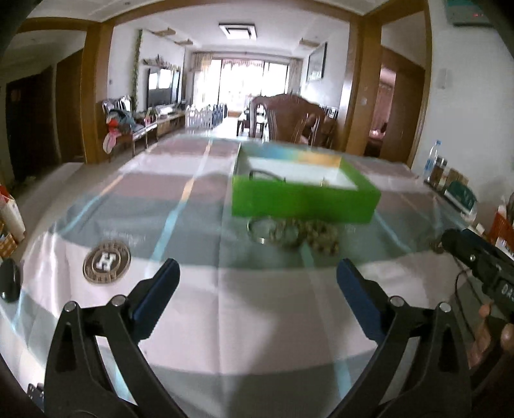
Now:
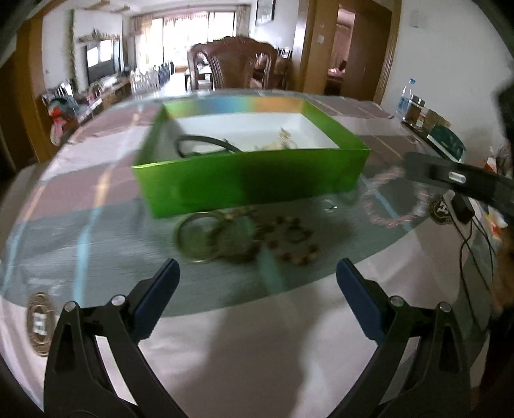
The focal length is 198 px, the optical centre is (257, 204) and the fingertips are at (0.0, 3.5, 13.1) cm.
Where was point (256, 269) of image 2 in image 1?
[298, 255]
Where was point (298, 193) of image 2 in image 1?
[330, 216]
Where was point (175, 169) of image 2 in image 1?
[253, 188]
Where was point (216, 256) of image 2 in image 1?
[273, 243]
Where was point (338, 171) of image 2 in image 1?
[359, 207]
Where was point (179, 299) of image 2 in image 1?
[245, 262]
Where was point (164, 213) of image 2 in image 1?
[240, 213]
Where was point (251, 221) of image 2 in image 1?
[297, 227]
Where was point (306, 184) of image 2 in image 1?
[336, 211]
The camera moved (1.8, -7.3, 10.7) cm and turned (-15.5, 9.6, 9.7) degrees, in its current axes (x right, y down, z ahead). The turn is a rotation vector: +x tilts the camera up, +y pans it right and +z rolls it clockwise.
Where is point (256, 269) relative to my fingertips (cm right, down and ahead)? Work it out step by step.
Match in image 1: (298, 255)
Lens distortion: small
With the camera's turn undone = (298, 255) rotated by (15.5, -9.6, -9.7) degrees = (267, 196)
Disparity in y = 196 - 269 = -73 px
Pixels from centre = 196 - 204 = -8 px
Depth = (focal length · move down - pixels from centre · move ahead) / disparity = (198 · (-7.3) - (-8) · 10.7) / (-73) = (-1445.4 - (-85.6)) / (-73) = -1359.8 / (-73) = 18.6 cm
Right of the camera ≈ -0.1 cm
Down from the camera ≈ 6.4 cm
Offset = (right, down, depth) - fingertips = (-0.1, 6.4, 18.6) - (0.0, 3.5, 13.1) = (-0.1, 2.9, 5.5) cm
Between the fingers? no
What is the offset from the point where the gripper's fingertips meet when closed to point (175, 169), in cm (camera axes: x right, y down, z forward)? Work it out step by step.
Match in image 1: (253, 188)
Lens distortion: too large to triangulate
Depth by eye ≈ 17.0 cm
Right of the camera ≈ -7.6 cm
Down from the camera ≈ -3.2 cm
Offset = (right, down, depth) - fingertips = (-7.6, -3.2, 17.0) - (0.0, 3.5, 13.1) = (-7.6, -6.7, 3.9) cm
Between the fingers? no
